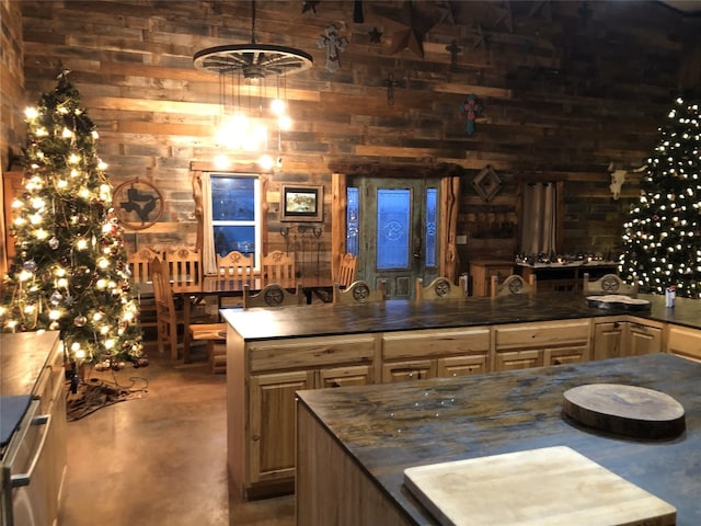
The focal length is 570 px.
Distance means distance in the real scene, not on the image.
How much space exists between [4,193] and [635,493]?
5225 mm

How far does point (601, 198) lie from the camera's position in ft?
28.7

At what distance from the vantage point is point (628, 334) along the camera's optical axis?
12.3 feet

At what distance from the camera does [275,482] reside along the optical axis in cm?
305

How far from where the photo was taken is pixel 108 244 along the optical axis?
194 inches

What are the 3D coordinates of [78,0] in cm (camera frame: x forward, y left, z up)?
(610, 292, 282)

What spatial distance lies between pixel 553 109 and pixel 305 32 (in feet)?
12.5

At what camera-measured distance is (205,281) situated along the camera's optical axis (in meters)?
6.40

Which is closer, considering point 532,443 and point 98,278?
point 532,443

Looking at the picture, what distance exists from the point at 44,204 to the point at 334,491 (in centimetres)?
393

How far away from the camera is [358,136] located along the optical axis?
7355 mm

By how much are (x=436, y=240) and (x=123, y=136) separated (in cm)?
420

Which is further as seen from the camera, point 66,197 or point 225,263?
point 225,263

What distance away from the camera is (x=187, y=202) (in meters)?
6.66

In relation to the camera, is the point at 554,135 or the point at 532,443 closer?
the point at 532,443

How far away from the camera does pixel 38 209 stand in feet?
14.9

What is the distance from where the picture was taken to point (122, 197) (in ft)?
21.0

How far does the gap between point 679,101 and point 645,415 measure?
7.43 metres

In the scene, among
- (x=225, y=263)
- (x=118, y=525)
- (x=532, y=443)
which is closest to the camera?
(x=532, y=443)

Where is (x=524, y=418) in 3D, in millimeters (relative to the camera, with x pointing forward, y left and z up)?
(1774, -542, -484)

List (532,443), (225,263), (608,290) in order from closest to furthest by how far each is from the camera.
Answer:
(532,443)
(608,290)
(225,263)

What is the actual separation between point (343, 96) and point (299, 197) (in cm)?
141

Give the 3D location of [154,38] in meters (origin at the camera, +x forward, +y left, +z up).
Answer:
(6.41, 2.21, 2.53)
